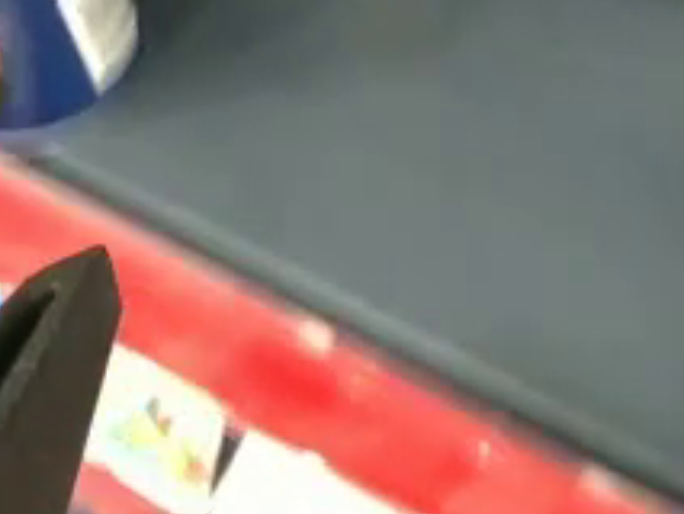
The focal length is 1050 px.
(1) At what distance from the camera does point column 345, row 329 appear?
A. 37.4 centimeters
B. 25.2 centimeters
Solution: B
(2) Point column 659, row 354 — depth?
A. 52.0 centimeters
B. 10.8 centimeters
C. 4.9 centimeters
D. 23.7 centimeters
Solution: D
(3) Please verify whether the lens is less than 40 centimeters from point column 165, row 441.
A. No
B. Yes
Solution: A
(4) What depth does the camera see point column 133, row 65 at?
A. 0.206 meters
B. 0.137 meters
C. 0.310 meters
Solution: C
